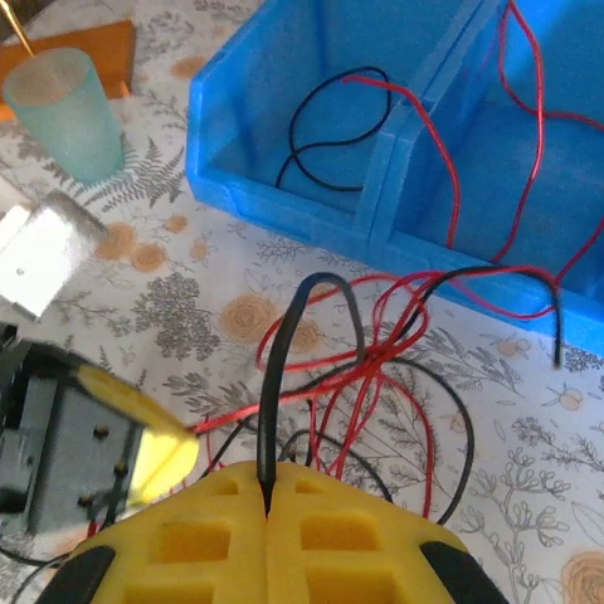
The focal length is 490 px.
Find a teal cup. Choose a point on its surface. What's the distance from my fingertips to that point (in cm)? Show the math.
Where the fingertips would meet: pixel (266, 488), depth ≈ 9.3 cm
Teal cup: pixel (53, 93), depth ≈ 38.2 cm
Ahead = object depth - fingertip depth = 38.2 - 9.3 = 28.9 cm
Right of the fingertips ≈ -16.3 cm
Down from the fingertips ≈ -19.9 cm
Straight-line distance = sqrt(ahead^2 + right^2 + down^2) = sqrt(28.9^2 + (-16.3)^2 + (-19.9)^2) = 38.7 cm
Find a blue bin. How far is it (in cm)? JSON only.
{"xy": [599, 43], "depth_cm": 35.9}
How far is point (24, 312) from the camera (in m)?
0.172
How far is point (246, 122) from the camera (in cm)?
39.9
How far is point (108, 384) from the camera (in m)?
0.210
